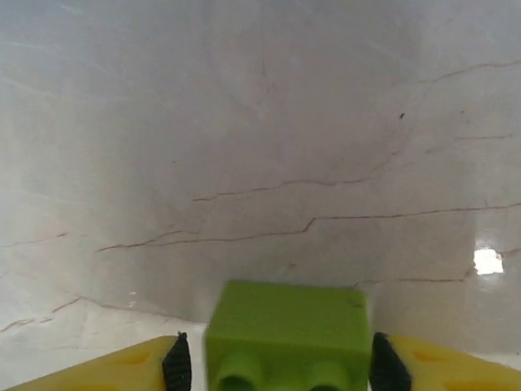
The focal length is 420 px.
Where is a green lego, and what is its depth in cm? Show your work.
Position in the image: (289, 347)
Edge pixels: (206, 367), (368, 367)
Size in pixels = 368 - 206 = 162 px
True size ~ 3.1 cm
Depth = focal length * true size / size in pixels = 420 * 3.1 / 162 = 8.0 cm
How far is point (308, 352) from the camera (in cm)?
7.8
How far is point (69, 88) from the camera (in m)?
0.084
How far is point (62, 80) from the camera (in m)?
0.084
